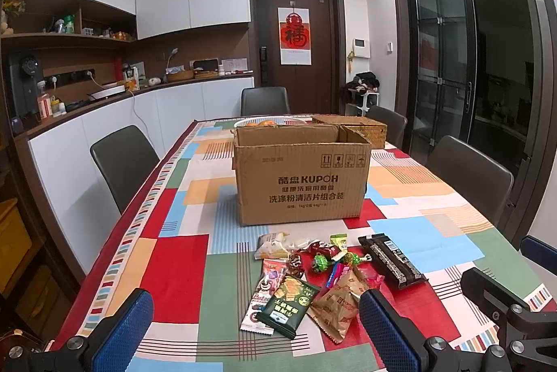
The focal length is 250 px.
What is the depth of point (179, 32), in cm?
171.6
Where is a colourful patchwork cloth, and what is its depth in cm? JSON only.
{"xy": [178, 268], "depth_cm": 37.6}
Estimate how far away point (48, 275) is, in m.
0.858
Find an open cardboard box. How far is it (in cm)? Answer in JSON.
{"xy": [302, 175], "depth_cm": 40.2}
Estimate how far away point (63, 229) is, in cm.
84.5
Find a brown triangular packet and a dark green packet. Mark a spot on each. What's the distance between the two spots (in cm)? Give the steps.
Brown triangular packet: pixel (337, 306), depth ≈ 26.7 cm
Dark green packet: pixel (288, 306), depth ≈ 29.1 cm
Gap in the image plane ≈ 5.5 cm
Depth gap = 29.1 - 26.7 = 2.4 cm
Total distance = sqrt(gap in the image plane^2 + depth gap^2) = sqrt(5.5^2 + 2.4^2) = 6.0 cm
